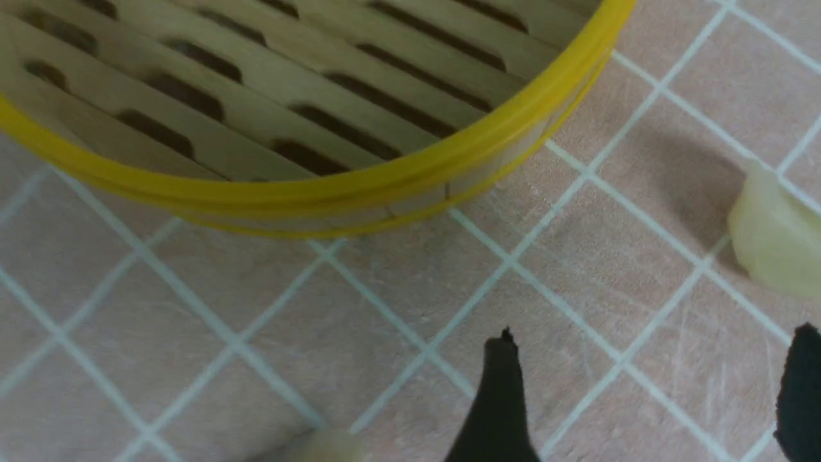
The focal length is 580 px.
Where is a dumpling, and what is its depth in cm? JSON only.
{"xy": [773, 237], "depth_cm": 21.8}
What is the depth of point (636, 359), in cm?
21.2
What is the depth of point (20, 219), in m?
0.236
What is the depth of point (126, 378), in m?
0.220
